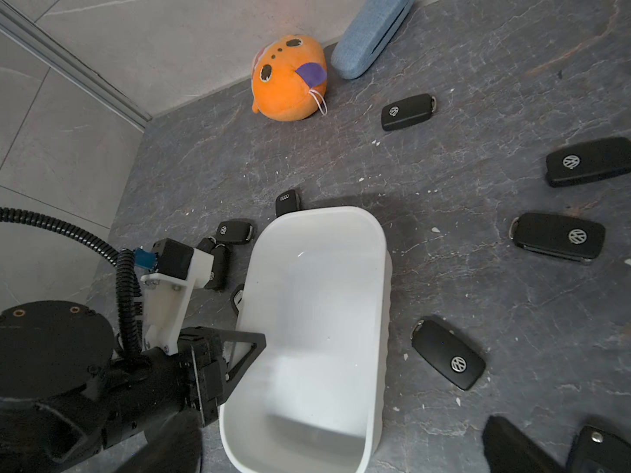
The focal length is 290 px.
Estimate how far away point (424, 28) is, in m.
0.42
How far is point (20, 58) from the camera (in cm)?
58.3
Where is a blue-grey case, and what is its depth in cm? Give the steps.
Position in the image: (371, 31)
Edge pixels: (352, 21), (386, 44)
Apparent span = √((386 − 352)² + (44 − 21)²) = 41 px
Actual span ≈ 5.9 cm
Depth = focal length × actual span / apparent span = 290 × 5.9 / 41 = 41.7 cm
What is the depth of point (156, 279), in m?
0.25
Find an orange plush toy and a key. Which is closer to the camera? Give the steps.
Orange plush toy: pixel (289, 66), depth ≈ 38.8 cm
Key: pixel (605, 158), depth ≈ 26.1 cm
Depths: 26.1 < 38.8
Closer: key
